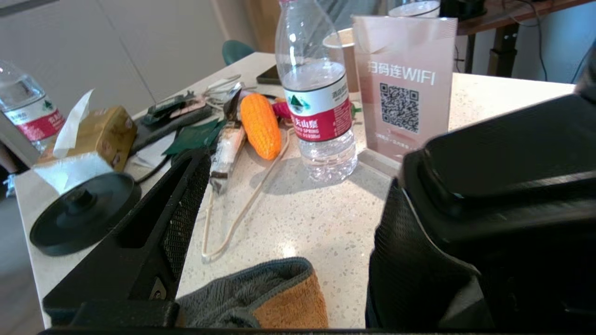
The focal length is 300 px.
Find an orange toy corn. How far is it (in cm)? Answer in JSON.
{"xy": [261, 124], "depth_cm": 40.8}
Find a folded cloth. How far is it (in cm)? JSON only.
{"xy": [266, 302], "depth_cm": 20.8}
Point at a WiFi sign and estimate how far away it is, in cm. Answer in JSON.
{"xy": [403, 83], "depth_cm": 26.9}
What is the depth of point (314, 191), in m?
0.341
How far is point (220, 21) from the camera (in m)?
1.829
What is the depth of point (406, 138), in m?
0.302
